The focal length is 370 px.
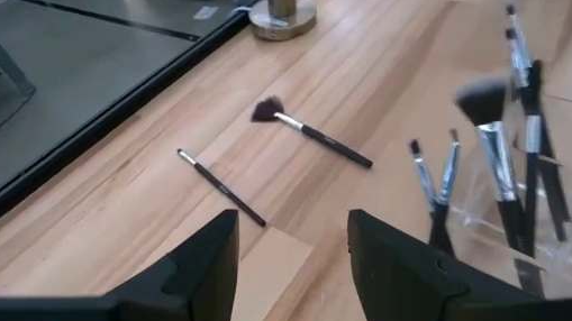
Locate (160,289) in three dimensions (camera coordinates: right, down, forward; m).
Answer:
(-0.021, 0.022, 0.060)

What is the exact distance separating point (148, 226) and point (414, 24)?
411mm

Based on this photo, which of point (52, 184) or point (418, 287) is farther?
point (52, 184)

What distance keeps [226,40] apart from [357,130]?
0.278 m

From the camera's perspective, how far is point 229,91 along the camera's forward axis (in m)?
0.447

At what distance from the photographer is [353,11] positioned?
21.16 inches

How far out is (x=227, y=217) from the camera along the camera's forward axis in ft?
0.320

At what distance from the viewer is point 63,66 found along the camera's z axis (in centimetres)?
238.6

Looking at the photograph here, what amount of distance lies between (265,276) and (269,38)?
1.180 feet

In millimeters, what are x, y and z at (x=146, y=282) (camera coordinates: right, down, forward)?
(-24, 21, 62)

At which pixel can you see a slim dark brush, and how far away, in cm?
[221, 185], 33.8 cm

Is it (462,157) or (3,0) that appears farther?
(3,0)

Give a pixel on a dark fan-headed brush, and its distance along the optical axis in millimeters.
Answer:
[309, 134], 366 millimeters

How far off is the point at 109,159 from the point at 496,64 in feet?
1.414

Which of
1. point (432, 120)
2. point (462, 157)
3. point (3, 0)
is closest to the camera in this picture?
point (462, 157)

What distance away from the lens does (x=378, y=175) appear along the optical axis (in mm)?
321

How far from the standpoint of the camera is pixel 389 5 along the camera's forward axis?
1.758 ft

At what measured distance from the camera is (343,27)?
0.511m

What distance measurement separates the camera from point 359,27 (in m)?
0.503
